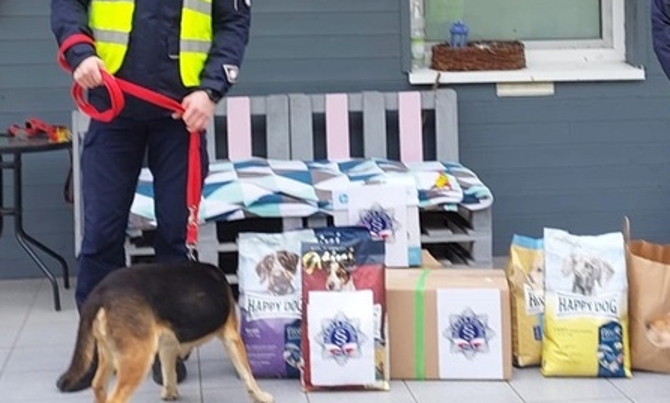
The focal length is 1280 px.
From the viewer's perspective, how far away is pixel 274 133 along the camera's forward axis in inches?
225

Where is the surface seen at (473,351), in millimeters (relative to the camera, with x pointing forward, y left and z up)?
(4099, -442, -474)

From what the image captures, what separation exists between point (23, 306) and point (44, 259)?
58 centimetres

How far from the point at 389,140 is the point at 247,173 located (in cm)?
90

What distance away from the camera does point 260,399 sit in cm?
387

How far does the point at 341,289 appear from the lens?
3954mm

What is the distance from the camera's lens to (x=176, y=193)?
13.1 feet

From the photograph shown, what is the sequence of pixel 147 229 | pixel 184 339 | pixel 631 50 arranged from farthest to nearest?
pixel 631 50, pixel 147 229, pixel 184 339

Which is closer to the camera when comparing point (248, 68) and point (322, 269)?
point (322, 269)

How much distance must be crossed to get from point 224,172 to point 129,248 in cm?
49

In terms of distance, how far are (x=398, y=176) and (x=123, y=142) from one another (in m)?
1.49

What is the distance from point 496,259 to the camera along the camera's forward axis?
19.8 ft

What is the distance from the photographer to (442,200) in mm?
5088

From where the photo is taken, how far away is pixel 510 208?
239 inches

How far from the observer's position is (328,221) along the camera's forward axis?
5167 millimetres

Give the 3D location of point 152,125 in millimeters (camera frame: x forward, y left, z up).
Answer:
(3956, 561, 234)

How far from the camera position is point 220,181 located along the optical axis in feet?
17.0

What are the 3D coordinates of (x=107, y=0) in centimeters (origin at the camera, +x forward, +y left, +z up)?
(385, 68, 60)

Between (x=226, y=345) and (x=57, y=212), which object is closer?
(x=226, y=345)

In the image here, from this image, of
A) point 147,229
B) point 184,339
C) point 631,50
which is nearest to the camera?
point 184,339

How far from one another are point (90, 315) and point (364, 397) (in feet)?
2.99

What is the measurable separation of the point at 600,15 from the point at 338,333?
299cm
